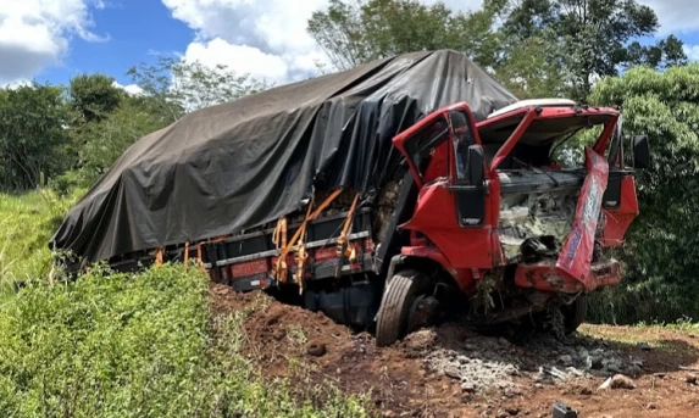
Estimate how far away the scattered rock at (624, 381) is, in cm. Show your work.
Edges: (610, 382), (634, 383)
Real size ≈ 19.2 cm
Size in the image = √((634 - 610)² + (383 - 382)²) = 24 px
Focal length ≈ 690 px
Distance from the camera = focal length · real size / size in the image = 690 · 19.2 / 24 = 552.0 cm
